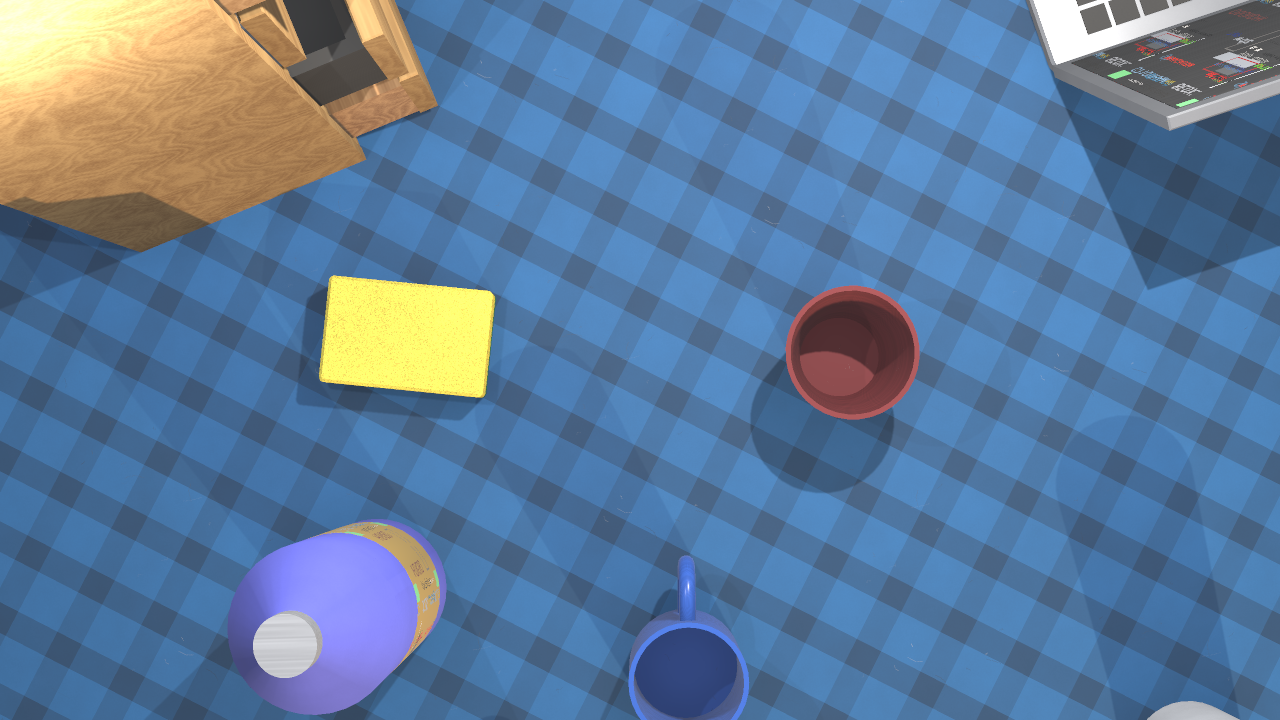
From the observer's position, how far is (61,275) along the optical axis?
120.7cm

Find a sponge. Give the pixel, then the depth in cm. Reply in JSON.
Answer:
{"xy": [407, 336], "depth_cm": 117.5}

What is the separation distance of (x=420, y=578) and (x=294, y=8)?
1.089ft

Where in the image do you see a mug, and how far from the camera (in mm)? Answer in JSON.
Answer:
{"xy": [687, 663], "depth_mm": 1194}

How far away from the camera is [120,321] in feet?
3.96

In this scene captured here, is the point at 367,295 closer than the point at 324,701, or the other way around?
the point at 324,701

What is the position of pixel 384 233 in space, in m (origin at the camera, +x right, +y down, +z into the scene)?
(-0.162, -0.080, 1.208)

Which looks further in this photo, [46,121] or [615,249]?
[615,249]

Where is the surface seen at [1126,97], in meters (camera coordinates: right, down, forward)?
(0.275, -0.149, 1.076)

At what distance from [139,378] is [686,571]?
370 millimetres

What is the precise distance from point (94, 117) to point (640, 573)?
48.7cm

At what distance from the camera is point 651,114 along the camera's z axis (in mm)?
1210

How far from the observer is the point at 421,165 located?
1.21 metres

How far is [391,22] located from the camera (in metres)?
1.09

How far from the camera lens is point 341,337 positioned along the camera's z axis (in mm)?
1175

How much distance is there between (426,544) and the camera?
3.883 ft

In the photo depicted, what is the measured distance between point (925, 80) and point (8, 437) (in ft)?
2.05

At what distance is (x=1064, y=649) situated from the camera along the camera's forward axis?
3.932ft

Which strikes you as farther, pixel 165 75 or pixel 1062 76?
pixel 1062 76
